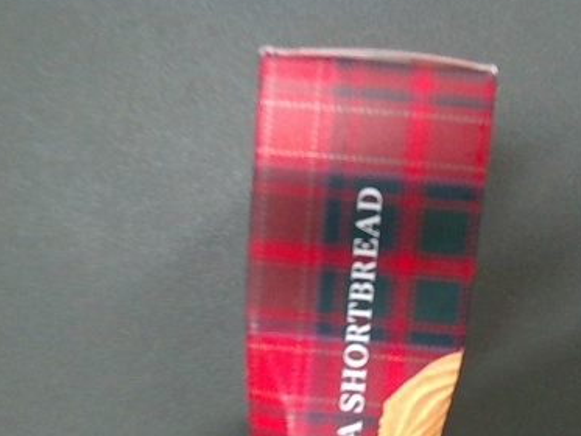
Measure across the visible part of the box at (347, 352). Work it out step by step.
Real span: about 3.4 cm
Edges: (246, 346), (439, 358)
Span in the image = sqrt((439 - 246)^2 + (358 - 346)^2) = 193 px
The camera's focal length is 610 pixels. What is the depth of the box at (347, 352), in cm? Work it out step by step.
Depth = focal length * real span / span in the image = 610 * 3.4 / 193 = 10.7 cm
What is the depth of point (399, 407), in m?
0.106
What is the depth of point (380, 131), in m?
0.100
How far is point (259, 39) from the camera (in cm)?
19.5
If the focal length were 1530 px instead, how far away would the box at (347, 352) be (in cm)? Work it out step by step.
Depth = focal length * real span / span in the image = 1530 * 3.4 / 193 = 27.0 cm
